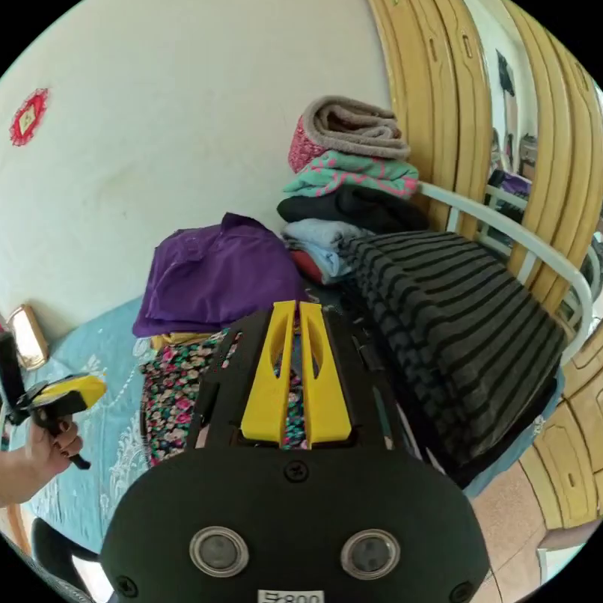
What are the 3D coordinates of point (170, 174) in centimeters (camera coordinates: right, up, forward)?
(-41.5, 41.3, 52.7)

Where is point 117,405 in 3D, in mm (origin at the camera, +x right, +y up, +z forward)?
(-1183, -652, 924)

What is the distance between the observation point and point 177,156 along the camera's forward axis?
0.501 meters

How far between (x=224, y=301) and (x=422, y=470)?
1.040ft

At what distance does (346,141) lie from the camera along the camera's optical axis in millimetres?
285

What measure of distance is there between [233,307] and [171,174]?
1.854ft

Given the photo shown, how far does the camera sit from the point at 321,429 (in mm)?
60

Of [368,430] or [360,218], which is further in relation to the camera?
[360,218]

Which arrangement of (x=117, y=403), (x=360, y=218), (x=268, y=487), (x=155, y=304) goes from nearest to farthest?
(x=268, y=487), (x=155, y=304), (x=360, y=218), (x=117, y=403)

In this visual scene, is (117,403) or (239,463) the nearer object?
(239,463)

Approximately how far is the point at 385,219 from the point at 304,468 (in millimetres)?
414

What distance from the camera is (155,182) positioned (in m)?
0.525

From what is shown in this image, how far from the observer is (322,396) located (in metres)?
0.069

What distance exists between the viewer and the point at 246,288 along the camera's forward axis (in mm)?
334

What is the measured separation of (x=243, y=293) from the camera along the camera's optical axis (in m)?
0.327

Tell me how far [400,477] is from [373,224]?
1.309 ft

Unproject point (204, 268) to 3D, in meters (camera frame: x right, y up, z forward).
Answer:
(-0.169, 0.060, 0.343)

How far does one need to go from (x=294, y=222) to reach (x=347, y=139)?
0.262 m

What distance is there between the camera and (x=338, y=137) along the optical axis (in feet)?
0.935

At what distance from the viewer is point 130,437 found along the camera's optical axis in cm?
78.6

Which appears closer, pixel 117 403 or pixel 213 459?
pixel 213 459

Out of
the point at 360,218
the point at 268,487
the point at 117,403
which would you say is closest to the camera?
the point at 268,487
